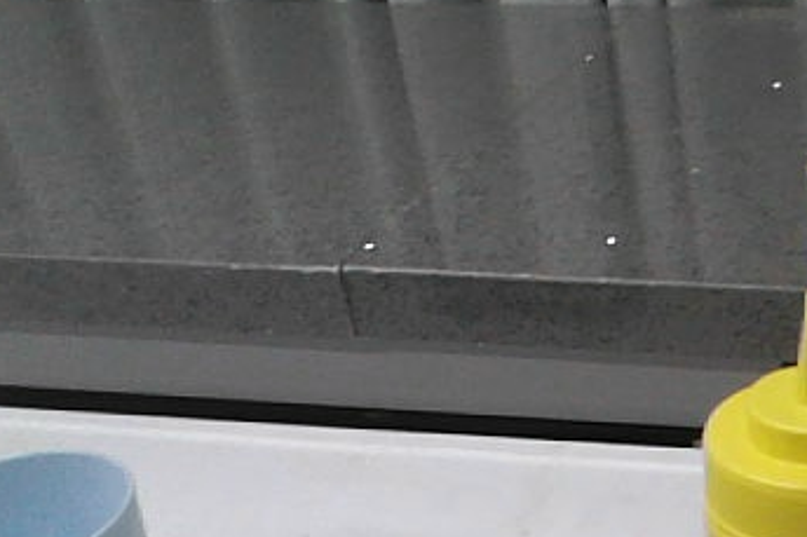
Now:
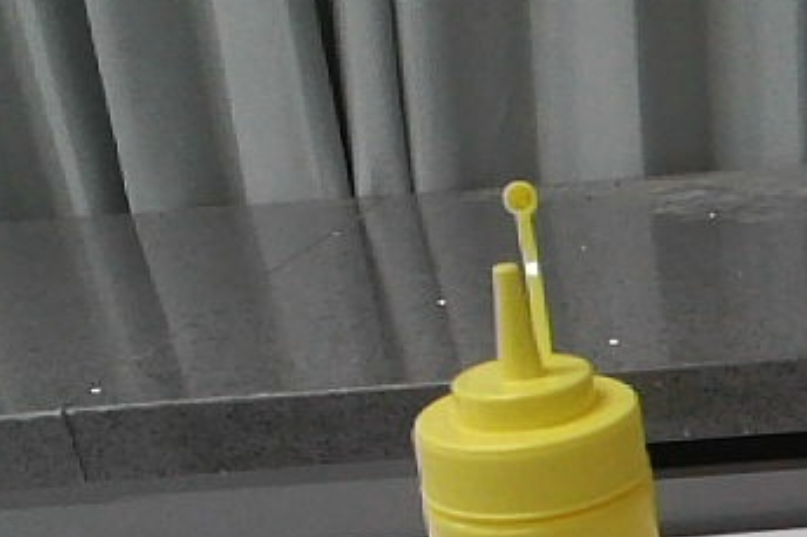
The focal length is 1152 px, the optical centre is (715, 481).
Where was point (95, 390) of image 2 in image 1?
[367, 246]
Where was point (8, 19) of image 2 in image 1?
out of view
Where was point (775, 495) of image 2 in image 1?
out of view
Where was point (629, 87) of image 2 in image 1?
out of view
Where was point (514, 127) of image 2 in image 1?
out of view
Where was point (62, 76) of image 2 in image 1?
out of view
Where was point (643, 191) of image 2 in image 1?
out of view
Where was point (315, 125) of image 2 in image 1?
out of view
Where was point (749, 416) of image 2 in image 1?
out of view
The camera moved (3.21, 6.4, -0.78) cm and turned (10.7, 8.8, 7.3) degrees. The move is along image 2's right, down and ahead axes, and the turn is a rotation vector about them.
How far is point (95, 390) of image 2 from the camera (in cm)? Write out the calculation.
In image 1: (367, 246)
Lens distortion: small
Without the rotation = (367, 246) rotated by (-10.7, -8.8, -7.3) degrees = (156, 516)
Shift in y = 516 - 390 = 126 px
Pixels from centre = 516 - 481 = 35 px
Depth = (focal length · move down - pixels from centre · move ahead) / shift = (1152 · 6.4 - 35 · (-0.78)) / 126 = (7372.8 - (-27.3)) / 126 = 7400.1 / 126 = 58.7 cm
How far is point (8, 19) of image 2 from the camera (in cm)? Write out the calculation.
In image 1: out of view, so can't triangulate
Estimated depth ≈ 106.9 cm
